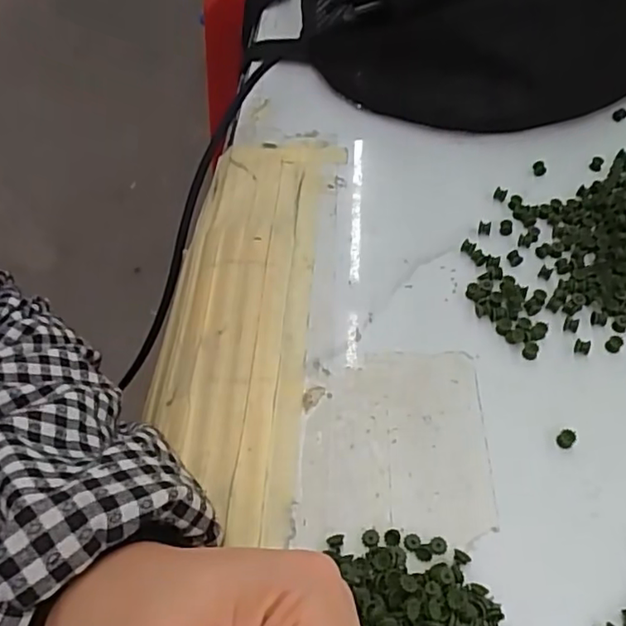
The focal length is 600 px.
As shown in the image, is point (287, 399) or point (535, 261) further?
point (535, 261)

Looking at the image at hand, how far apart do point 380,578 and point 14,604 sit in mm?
128

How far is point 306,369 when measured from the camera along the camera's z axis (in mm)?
295

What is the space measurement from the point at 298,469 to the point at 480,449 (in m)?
0.08

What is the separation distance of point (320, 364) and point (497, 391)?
0.09 metres

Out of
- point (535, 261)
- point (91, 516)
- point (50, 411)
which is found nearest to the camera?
point (91, 516)

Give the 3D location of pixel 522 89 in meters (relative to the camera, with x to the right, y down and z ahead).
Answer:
(0.138, -0.147, 0.390)

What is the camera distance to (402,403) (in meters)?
0.28

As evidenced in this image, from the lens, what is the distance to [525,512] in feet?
0.82

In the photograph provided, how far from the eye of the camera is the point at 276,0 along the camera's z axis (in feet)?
1.64

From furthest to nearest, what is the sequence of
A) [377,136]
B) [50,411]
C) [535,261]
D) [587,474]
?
[377,136]
[535,261]
[587,474]
[50,411]

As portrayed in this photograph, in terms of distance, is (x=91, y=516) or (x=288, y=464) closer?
(x=91, y=516)

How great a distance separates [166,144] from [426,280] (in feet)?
4.87

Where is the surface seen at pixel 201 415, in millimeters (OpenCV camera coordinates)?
(-51, 47, 277)

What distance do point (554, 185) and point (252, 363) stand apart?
0.739 feet

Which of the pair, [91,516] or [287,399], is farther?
[287,399]

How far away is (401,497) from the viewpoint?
256 millimetres

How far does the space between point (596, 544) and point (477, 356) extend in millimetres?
101

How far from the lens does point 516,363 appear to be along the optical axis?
295 millimetres

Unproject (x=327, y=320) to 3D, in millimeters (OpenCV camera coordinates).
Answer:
(8, 4, 313)

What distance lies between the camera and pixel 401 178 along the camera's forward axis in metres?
0.37

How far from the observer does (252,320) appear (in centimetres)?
30.5

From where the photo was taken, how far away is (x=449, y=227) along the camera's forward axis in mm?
346
